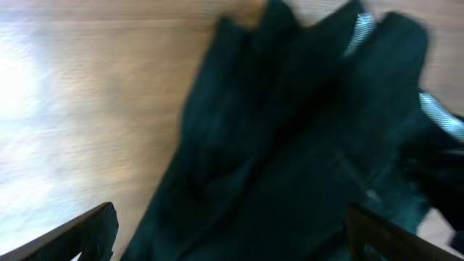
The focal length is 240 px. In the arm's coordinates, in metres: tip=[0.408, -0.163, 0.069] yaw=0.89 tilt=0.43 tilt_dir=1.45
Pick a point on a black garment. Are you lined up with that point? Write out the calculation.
Black garment: pixel (303, 119)
Where the gripper would land: (190, 153)
Offset right in the image ≈ 0.095 m
Offset up in the image ≈ 0.019 m
Image right, in the arm's axes = (cos(yaw), sin(yaw)) = (cos(0.89), sin(0.89)) = (0.629, 0.777)
Image up, in the arm's axes = (-sin(yaw), cos(yaw)) = (-0.777, 0.629)
Move = offset right · image right + offset up · image up = 0.095 · (0.629, 0.777) + 0.019 · (-0.777, 0.629) = (0.045, 0.086) m
Goal = tip + move = (0.408, -0.163) + (0.045, 0.086) = (0.453, -0.077) m
Length of the move = √(0.045² + 0.086²) = 0.097 m
Lined up (within 0.02 m)? 0.097 ≥ 0.02, so no
